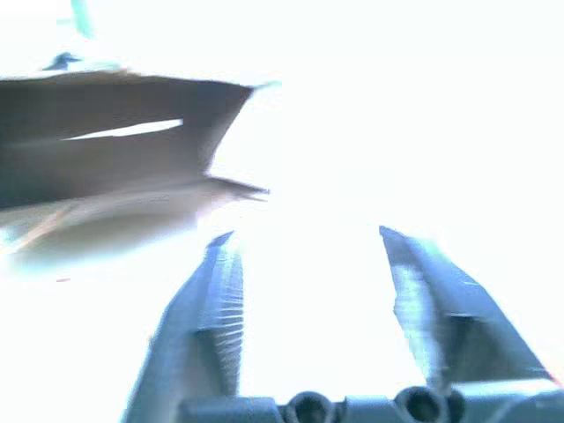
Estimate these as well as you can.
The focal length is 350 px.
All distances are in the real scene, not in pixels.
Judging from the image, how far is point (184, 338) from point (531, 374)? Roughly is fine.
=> A straight line from point (184, 338) to point (531, 374) would be 6 cm long.
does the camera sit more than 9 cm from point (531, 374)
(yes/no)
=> No.
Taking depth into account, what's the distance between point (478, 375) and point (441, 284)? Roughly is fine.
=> A string stretched from point (478, 375) to point (441, 284) would measure 2 cm.
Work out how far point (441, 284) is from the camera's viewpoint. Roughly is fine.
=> Point (441, 284) sits 7 cm from the camera.
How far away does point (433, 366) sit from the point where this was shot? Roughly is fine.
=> The picture puts point (433, 366) at a depth of 7 cm.
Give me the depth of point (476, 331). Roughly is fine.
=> Relative to the camera, point (476, 331) sits at a depth of 7 cm.
